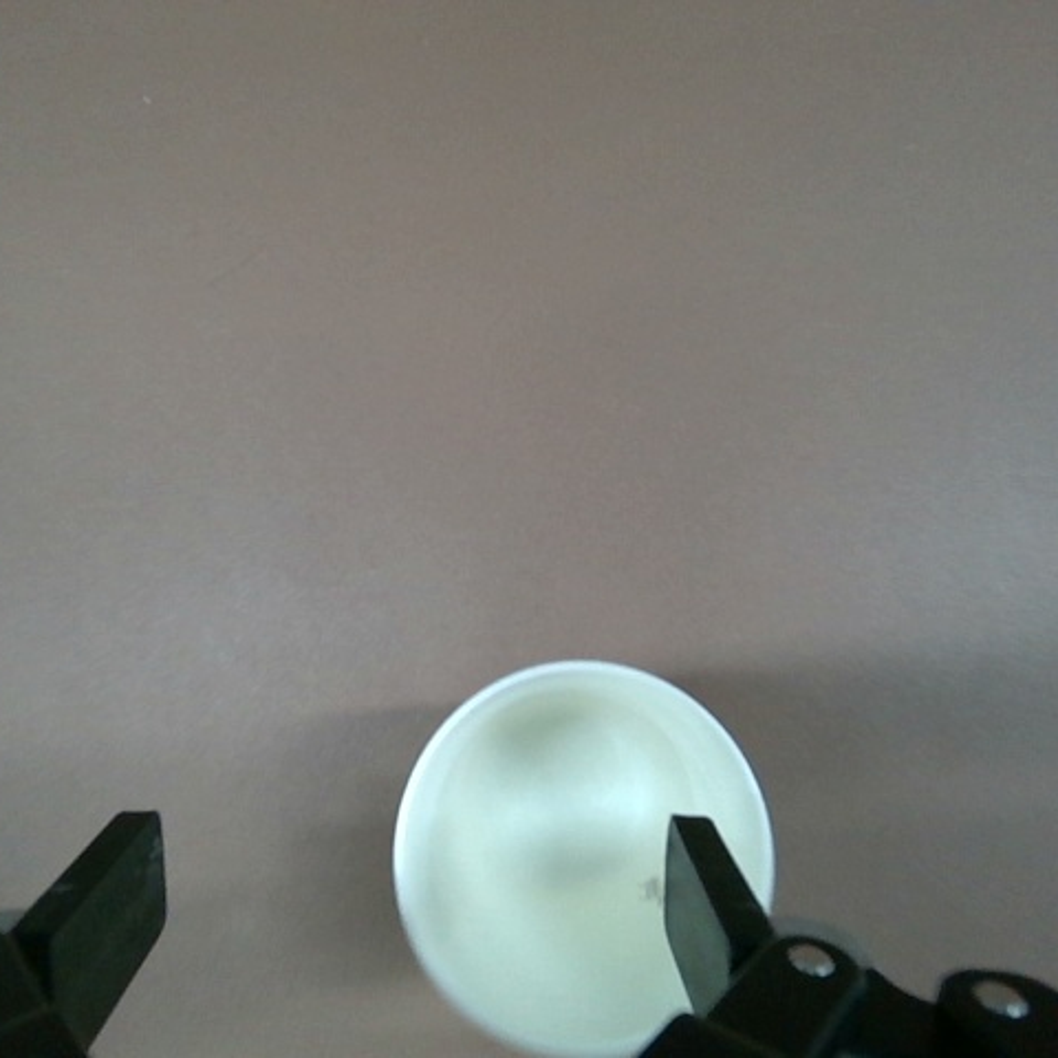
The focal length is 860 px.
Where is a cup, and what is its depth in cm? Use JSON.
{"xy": [545, 792], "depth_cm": 21.7}
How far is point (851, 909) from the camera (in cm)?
24.4
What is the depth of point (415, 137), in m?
0.287
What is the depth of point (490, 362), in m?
0.274
